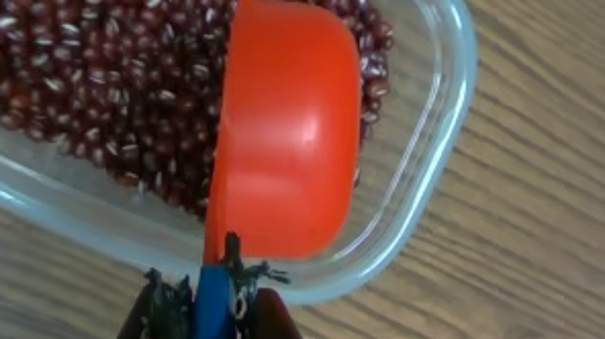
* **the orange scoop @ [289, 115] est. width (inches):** 1
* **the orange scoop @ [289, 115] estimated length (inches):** 2
